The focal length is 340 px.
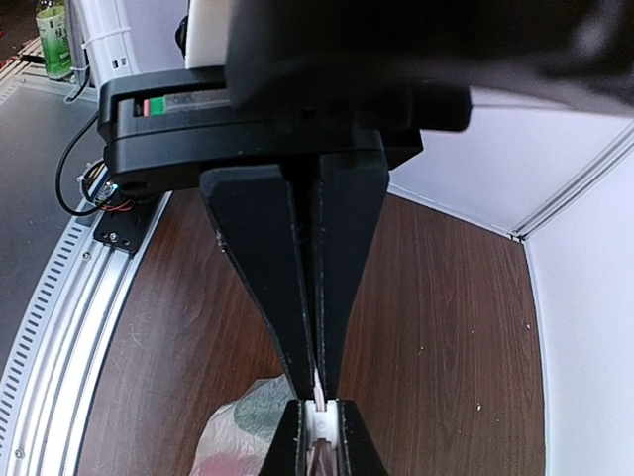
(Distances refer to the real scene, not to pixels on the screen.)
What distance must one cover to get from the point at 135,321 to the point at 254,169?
1.225ft

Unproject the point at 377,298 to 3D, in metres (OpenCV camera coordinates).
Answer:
(0.082, 0.092, 0.483)

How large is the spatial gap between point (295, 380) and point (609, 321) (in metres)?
0.620

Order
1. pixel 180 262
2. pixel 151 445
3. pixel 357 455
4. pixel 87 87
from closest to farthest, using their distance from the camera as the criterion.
pixel 357 455, pixel 151 445, pixel 180 262, pixel 87 87

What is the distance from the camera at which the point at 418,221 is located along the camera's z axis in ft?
1.934

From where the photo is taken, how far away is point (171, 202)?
456 millimetres

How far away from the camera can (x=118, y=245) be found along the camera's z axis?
0.390 m

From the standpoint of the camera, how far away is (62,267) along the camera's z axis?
35.2 cm

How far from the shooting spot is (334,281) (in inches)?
3.40

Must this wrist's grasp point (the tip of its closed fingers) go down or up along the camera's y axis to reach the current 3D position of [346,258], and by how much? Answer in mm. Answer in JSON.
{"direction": "up", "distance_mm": 49}

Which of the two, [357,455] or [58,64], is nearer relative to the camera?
[357,455]

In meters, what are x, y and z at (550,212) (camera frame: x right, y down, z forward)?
(0.509, -0.051, 0.629)

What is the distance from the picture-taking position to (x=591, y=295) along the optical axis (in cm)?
48.1

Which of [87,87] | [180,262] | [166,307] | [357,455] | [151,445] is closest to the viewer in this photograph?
[357,455]

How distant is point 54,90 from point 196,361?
0.596 m

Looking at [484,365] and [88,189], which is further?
[484,365]

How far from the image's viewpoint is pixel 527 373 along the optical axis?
49.6 cm

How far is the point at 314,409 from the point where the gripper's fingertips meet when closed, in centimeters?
0.9

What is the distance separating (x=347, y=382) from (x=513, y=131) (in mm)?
493

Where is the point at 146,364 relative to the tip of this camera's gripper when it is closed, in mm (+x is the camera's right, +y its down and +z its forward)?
(-208, 96, 246)

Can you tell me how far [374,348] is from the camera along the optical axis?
44.0 cm

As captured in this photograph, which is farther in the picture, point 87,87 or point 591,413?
point 87,87

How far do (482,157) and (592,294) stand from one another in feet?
1.111

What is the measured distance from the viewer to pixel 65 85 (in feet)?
1.619

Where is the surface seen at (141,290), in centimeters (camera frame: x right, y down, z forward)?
(-22.8, 6.8, 38.0)

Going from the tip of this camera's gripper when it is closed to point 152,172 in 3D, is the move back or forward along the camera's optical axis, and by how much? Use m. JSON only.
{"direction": "back", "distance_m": 0.022}

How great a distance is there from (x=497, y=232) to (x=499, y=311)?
0.620ft
